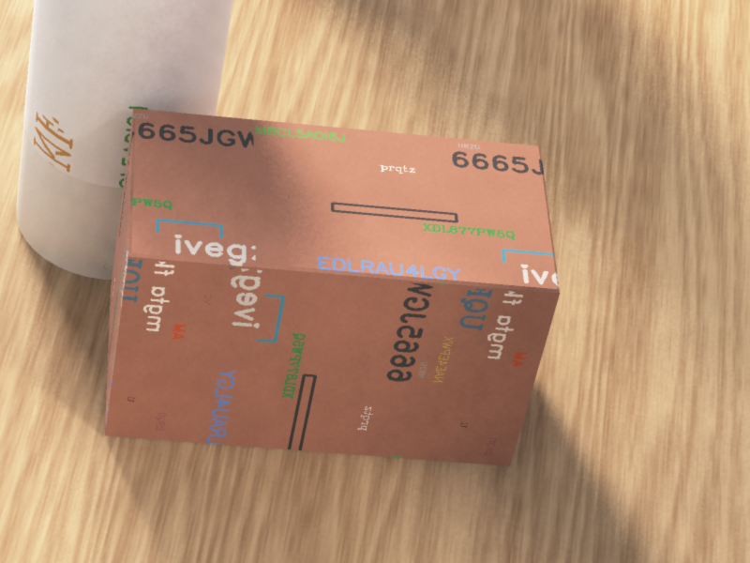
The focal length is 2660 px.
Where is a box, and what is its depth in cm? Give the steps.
Position in the image: (327, 289)
Endpoints: (320, 451), (349, 129)
Span in pixels = sqrt((349 - 320)^2 + (451 - 129)^2) = 323 px
Real span ≈ 9.9 cm
Distance from the camera = focal length * real span / span in pixels = 2660 * 9.9 / 323 = 81.5 cm
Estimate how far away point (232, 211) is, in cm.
77.2
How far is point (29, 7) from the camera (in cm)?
94.7
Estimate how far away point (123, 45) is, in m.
0.787
